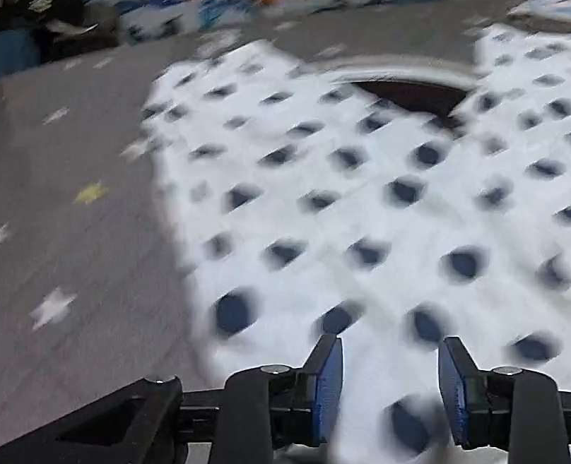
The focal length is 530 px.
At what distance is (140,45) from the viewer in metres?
0.583

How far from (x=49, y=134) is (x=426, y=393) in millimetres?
384

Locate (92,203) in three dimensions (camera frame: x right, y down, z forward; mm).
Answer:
(-127, -17, 329)

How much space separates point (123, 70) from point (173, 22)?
1.236 meters

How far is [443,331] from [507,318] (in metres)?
0.029

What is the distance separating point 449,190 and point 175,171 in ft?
0.583

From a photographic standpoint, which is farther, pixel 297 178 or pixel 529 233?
pixel 297 178

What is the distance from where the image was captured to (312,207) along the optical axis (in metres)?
0.292

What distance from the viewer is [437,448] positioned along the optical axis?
168mm

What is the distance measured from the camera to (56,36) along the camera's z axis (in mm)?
1371

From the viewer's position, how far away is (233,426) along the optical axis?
0.274ft

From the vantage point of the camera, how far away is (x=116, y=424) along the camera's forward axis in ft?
0.294

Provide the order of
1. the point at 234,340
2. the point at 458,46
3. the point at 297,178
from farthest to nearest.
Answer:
1. the point at 458,46
2. the point at 297,178
3. the point at 234,340

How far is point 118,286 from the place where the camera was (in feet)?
0.869

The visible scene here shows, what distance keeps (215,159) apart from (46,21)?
4.400 feet

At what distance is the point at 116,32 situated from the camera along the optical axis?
153.2 centimetres

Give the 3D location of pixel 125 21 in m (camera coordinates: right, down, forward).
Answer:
(-0.557, -0.682, 1.605)

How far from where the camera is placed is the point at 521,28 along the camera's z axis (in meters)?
0.554

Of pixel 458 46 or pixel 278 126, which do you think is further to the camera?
pixel 458 46

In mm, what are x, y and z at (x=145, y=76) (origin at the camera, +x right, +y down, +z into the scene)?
(-145, -152, 501)

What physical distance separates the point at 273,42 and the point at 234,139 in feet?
0.744

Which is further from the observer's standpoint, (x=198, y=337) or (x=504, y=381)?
(x=198, y=337)

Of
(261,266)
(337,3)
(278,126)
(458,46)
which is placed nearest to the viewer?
(261,266)
